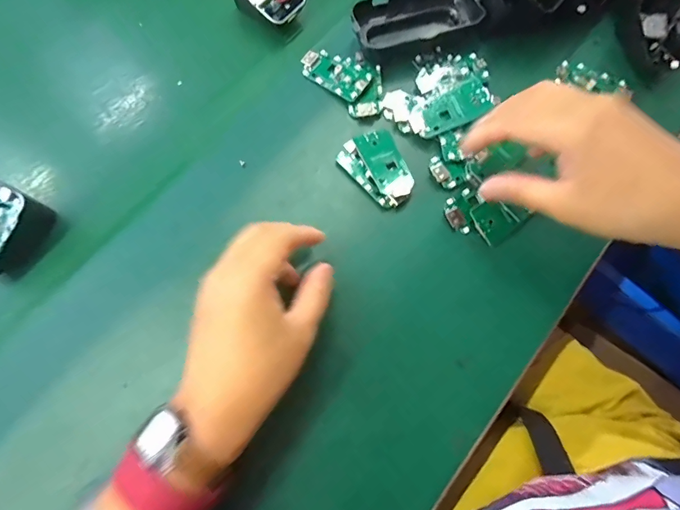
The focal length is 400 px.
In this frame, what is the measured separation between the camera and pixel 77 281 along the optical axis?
1.897 ft

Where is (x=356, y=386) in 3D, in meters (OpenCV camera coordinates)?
(0.015, 0.115, 0.356)

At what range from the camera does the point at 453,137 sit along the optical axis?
32.4cm

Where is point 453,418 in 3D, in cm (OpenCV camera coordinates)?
(9.6, 13.8, 34.2)

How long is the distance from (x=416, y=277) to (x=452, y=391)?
10.2 cm

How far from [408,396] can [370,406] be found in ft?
0.113

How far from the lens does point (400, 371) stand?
0.359 m

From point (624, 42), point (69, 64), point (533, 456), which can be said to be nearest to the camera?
point (533, 456)

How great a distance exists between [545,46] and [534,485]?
35.2cm

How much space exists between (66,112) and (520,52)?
71.0 centimetres

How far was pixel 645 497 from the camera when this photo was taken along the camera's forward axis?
0.210m

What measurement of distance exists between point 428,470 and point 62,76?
775 millimetres

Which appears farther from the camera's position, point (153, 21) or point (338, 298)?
point (153, 21)

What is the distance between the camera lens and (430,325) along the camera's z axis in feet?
1.182

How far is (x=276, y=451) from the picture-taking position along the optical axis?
31.3 centimetres

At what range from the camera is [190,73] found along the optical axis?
2.318ft

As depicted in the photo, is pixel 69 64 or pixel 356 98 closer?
pixel 356 98

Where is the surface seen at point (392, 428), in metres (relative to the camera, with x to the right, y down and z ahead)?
(0.045, 0.148, 0.343)

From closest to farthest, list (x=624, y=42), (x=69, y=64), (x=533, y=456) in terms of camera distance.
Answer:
(x=533, y=456) < (x=624, y=42) < (x=69, y=64)

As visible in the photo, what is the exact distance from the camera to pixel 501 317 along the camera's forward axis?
33.9 cm

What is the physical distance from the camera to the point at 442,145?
32.4 cm

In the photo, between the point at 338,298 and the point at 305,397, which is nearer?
the point at 305,397

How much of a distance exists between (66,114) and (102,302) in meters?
0.344
